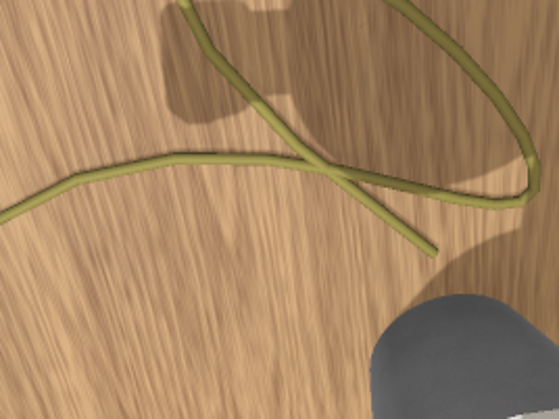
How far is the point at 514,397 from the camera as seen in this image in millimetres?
195

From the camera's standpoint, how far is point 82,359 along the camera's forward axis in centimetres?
26.0

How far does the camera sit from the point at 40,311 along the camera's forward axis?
24.9cm

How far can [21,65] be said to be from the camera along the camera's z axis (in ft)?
0.696

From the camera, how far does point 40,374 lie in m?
0.261
